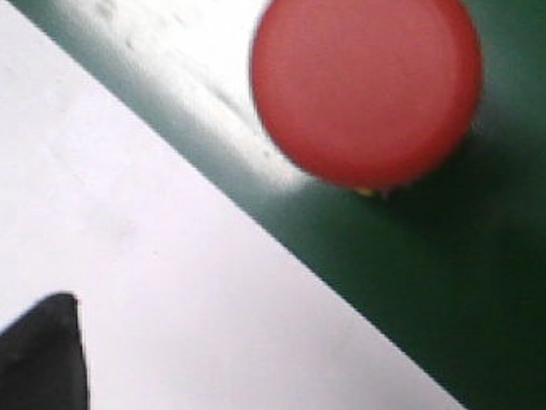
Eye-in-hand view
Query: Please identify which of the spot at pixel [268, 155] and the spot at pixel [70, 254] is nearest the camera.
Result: the spot at pixel [268, 155]
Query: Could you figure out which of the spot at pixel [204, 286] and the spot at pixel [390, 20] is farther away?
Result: the spot at pixel [204, 286]
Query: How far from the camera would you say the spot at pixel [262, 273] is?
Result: 27.7 cm
